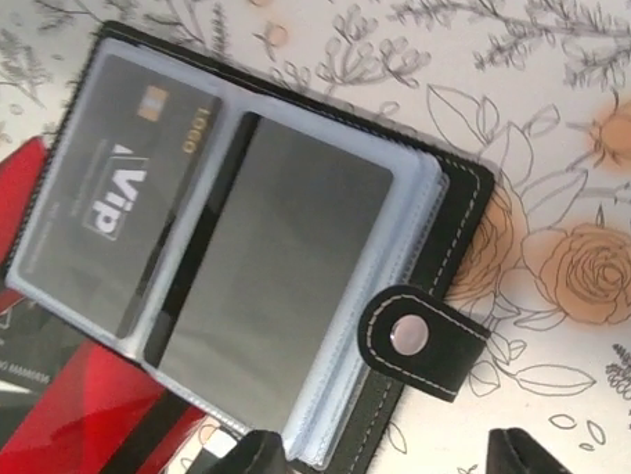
Which vertical rule-of-thirds line is the black VIP card at (x=144, y=115) farther from: right or left?
right
Suppose the image is mirrored so that its top and bottom trade places. Is the black VIP card at (x=144, y=115) then on the right or left side?
left
